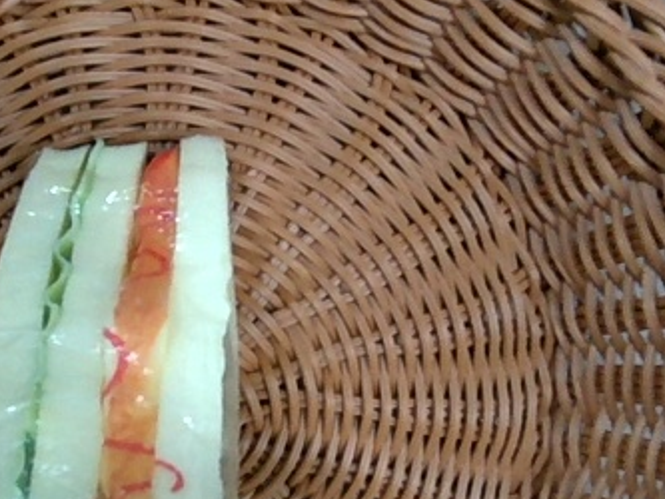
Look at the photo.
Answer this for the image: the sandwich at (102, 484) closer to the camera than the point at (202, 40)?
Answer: Yes
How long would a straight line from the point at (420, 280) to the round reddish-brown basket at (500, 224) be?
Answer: 1 in
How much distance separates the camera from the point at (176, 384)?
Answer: 6 in
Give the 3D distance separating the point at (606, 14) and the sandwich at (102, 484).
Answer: 5 in
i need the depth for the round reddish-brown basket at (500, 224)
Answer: 9 in
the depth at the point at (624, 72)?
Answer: 7 in
